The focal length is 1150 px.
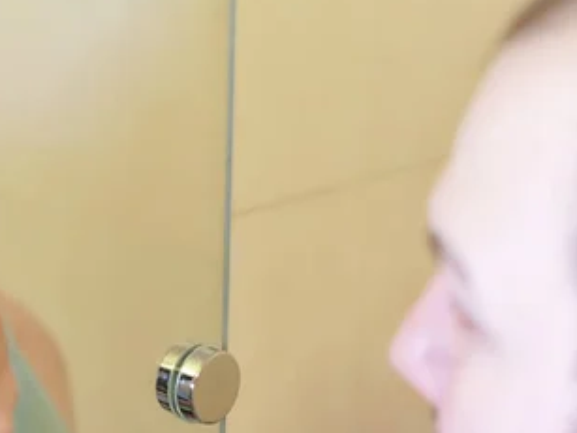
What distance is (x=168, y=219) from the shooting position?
0.69m

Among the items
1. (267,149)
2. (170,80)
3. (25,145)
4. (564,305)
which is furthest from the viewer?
(267,149)

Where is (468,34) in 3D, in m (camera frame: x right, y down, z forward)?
(0.15, -0.15, 0.97)

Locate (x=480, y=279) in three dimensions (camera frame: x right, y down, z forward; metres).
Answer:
(0.08, 0.03, 0.48)

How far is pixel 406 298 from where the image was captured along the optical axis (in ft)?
3.20

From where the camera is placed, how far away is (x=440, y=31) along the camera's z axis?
0.95 metres

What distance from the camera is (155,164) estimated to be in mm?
663

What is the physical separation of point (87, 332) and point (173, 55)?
17 centimetres

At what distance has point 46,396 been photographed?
596mm

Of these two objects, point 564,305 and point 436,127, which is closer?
point 564,305

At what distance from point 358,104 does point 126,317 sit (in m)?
0.31

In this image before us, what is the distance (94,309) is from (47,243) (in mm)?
69

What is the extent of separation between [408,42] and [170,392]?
374 mm

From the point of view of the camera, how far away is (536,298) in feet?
1.51

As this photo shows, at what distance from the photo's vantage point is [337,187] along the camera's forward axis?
0.89 metres

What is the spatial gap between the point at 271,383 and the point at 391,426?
6.6 inches

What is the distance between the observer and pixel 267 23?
0.80m

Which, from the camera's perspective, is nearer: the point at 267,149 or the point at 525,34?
the point at 525,34

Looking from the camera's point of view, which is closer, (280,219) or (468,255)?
(468,255)

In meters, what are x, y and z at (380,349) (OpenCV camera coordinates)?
(0.08, 0.11, 0.97)

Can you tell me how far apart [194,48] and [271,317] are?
250 mm

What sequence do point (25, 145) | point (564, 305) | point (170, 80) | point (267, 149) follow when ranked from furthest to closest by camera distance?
1. point (267, 149)
2. point (170, 80)
3. point (25, 145)
4. point (564, 305)

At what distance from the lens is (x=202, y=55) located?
0.70 metres
